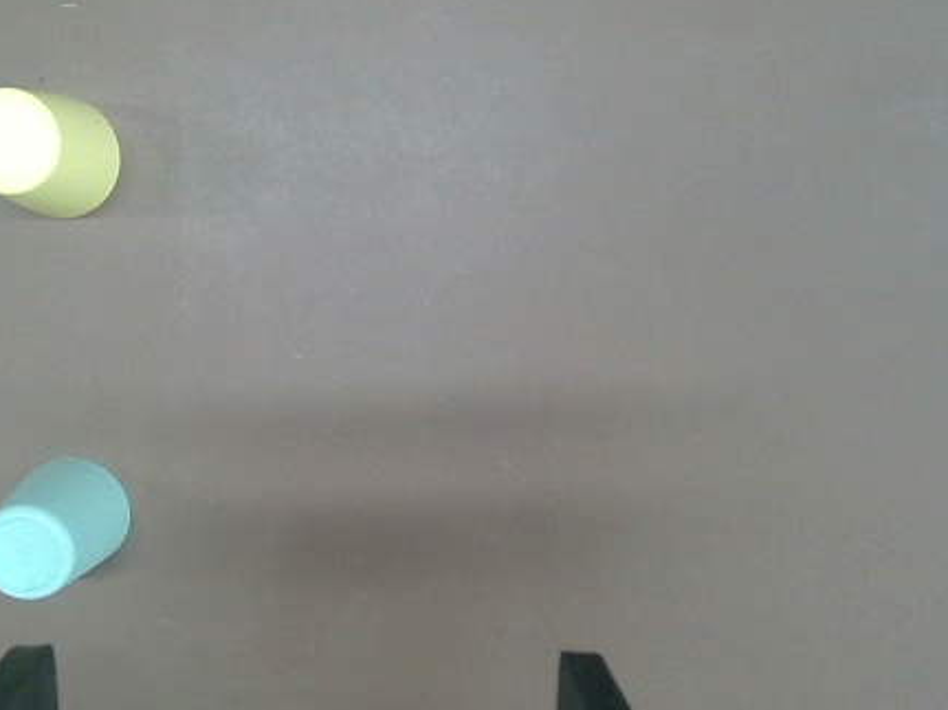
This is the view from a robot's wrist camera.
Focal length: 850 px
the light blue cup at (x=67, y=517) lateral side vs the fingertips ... left
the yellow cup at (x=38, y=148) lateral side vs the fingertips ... left
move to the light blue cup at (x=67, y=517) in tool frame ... left by 6.5 inches, down by 2.8 inches, forward by 13.0 inches
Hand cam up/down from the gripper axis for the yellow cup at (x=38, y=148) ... up
